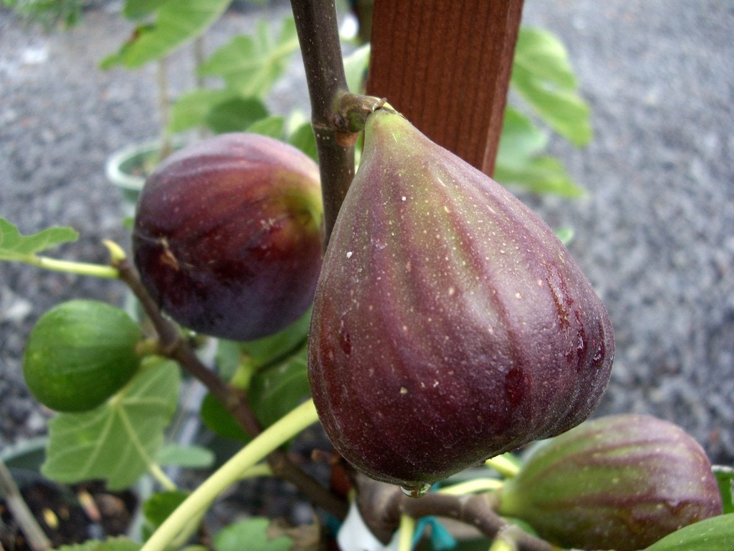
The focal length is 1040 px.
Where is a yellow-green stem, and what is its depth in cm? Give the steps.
Position in the image: (72, 266)
Endpoints: (22, 259), (117, 273)
Size in pixels = √((117 − 22)² + (273 − 259)²) = 96 px
Physical size ≈ 2.3 cm
Distance from the camera = focal length × physical size / size in pixels = 1040 × 2.3 / 96 = 24.9 cm
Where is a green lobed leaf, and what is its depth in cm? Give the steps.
Position in the image: (116, 431)
Endpoints: (53, 479), (179, 380)
Size in pixels = √((179 − 53)² + (479 − 380)²) = 160 px
Physical size ≈ 4.6 cm
Distance from the camera = focal length × physical size / size in pixels = 1040 × 4.6 / 160 = 29.9 cm
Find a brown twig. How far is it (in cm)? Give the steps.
Position in the image: (224, 394)
Endpoints: (113, 264), (338, 517)
Size in pixels = √((338 − 113)² + (517 − 264)²) = 339 px
Physical size ≈ 8.4 cm
Distance from the camera = focal length × physical size / size in pixels = 1040 × 8.4 / 339 = 25.8 cm
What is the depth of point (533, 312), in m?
0.173
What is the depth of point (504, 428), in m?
0.176
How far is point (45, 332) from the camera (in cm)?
25.2
